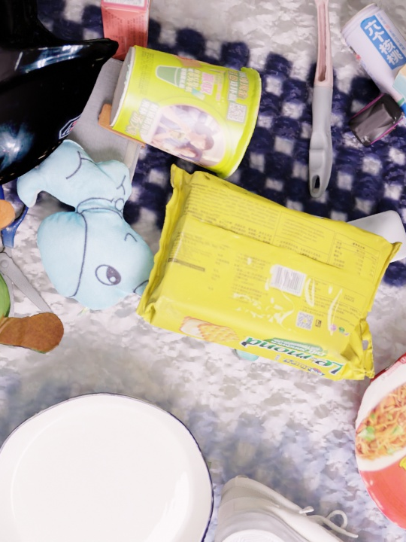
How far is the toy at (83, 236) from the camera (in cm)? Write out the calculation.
Opposite edges: (60, 144), (117, 304)
True size ~ 16.5 cm
Apparent size = sqrt((117 - 60)**2 + (304 - 144)**2) = 170 px
Focal length ~ 690 px
Depth = focal length * true size / apparent size = 690 * 16.5 / 170 = 67.0 cm
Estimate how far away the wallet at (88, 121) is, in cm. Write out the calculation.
Opposite edges: (122, 61), (80, 145)
True size ~ 9.5 cm
Apparent size = sqrt((122 - 80)**2 + (145 - 61)**2) = 94 px
Depth = focal length * true size / apparent size = 690 * 9.5 / 94 = 69.7 cm
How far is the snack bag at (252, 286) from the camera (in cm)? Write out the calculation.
Opposite edges: (158, 242), (371, 306)
True size ~ 21.8 cm
Apparent size = sqrt((371 - 158)**2 + (306 - 242)**2) = 222 px
Depth = focal length * true size / apparent size = 690 * 21.8 / 222 = 67.8 cm
